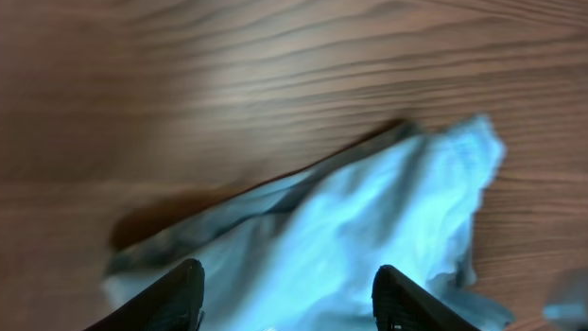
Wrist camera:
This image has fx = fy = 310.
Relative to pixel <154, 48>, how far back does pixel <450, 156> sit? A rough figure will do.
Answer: By about 26 millimetres.
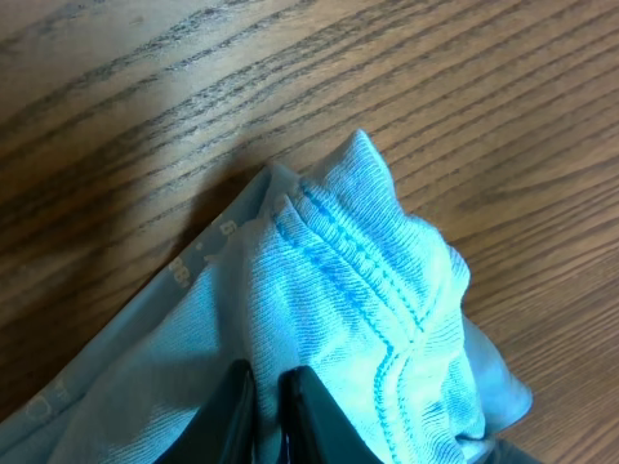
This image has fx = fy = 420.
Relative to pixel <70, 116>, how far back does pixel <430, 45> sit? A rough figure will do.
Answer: By about 38 millimetres.
